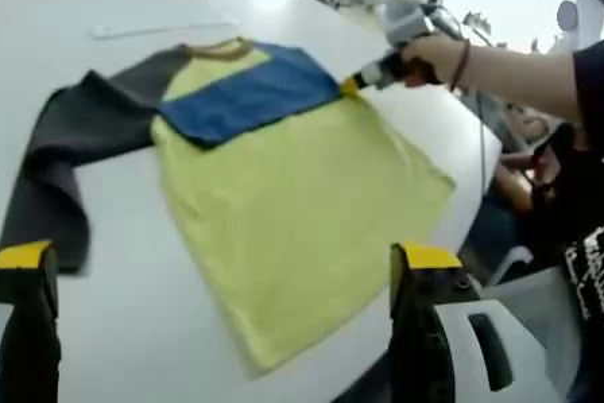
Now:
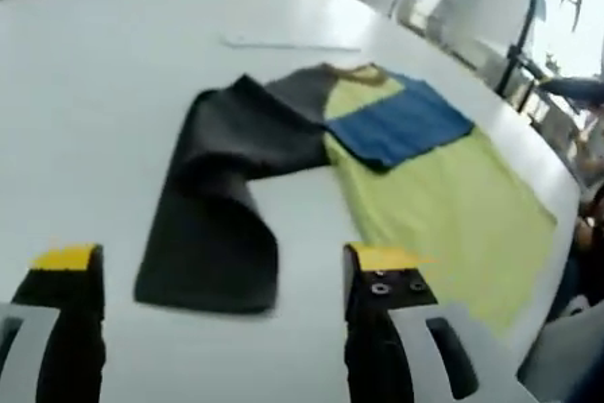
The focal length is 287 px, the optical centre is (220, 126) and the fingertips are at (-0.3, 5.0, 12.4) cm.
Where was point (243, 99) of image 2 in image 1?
[89, 92]
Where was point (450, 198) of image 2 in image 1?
[288, 169]
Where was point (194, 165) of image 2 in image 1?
[29, 160]
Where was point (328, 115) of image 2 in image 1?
[166, 97]
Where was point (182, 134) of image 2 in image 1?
[33, 132]
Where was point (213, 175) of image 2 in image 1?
[46, 166]
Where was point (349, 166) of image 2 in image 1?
[169, 146]
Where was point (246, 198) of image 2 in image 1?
[67, 183]
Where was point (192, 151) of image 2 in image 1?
[31, 147]
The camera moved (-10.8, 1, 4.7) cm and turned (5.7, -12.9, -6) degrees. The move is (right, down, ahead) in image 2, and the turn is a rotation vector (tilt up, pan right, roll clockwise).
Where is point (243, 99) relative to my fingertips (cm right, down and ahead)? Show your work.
Same point in image 1: (89, 92)
Lens distortion: too large to triangulate
Estimated depth ~ 30.4 cm
Right of the camera = (x - centre x) * depth / focal length = (243 - 220) * 30.4 / 287 = 2.4 cm
Down from the camera = (y - centre y) * depth / focal length = (99 - 126) * 30.4 / 287 = -2.9 cm
From the fingertips = (right, down, depth) - fingertips = (2.4, -2.9, 30.4) - (-0.3, 5.0, 12.4) = (2.7, -7.9, 18.0) cm
Would the fingertips close on that exact spot? no
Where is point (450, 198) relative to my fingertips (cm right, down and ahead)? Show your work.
Same point in image 1: (288, 169)
Lens distortion: too large to triangulate
Estimated depth ~ 21.9 cm
Right of the camera ~ 23.9 cm
Down from the camera ~ 7.5 cm
From the fingertips = (right, down, depth) - fingertips = (23.9, 7.5, 21.9) - (-0.3, 5.0, 12.4) = (24.2, 2.5, 9.5) cm
Would the fingertips close on that exact spot? no
